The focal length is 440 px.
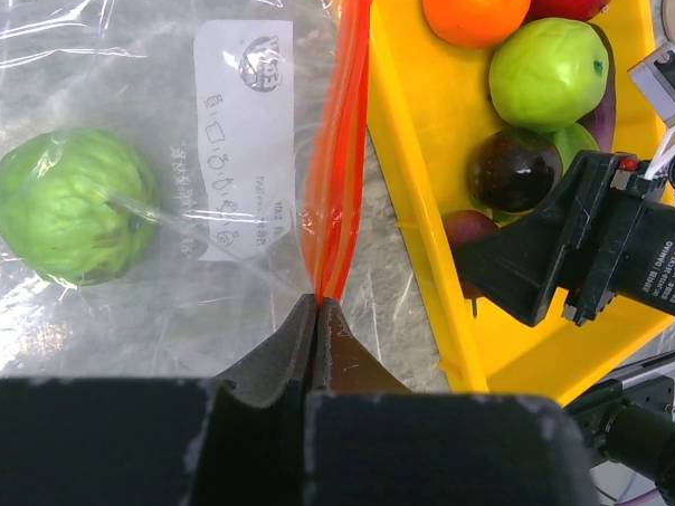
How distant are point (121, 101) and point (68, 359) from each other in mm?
155

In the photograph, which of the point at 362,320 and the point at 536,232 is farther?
the point at 362,320

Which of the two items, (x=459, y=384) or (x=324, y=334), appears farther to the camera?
(x=459, y=384)

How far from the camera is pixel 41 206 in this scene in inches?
7.48

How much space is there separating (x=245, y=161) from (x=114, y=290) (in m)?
0.114

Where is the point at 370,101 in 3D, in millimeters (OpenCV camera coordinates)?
(22, -103, 296)

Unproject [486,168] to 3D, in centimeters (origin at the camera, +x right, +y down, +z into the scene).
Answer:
(11.0, -6.2, 32.1)

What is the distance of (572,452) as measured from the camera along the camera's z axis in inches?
1.20

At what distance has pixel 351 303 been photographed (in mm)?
330

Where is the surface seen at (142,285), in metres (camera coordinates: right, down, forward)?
(-0.120, 0.020, 0.269)

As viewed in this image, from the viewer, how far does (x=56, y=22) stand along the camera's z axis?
23.6 centimetres

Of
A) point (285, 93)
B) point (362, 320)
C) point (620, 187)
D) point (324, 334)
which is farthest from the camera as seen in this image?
point (362, 320)

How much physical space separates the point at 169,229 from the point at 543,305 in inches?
8.97

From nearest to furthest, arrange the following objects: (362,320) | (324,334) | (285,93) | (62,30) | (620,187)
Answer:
(324,334) → (620,187) → (62,30) → (285,93) → (362,320)

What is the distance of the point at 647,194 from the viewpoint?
0.216 m

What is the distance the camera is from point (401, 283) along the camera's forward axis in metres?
0.346

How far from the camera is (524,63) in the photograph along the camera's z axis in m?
0.302

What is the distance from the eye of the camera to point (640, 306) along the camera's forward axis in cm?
41.8

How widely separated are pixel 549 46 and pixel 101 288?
329 millimetres

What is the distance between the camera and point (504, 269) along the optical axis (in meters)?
0.268

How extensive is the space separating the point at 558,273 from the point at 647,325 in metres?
0.230

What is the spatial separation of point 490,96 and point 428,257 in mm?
150

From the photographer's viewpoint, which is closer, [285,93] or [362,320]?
[285,93]
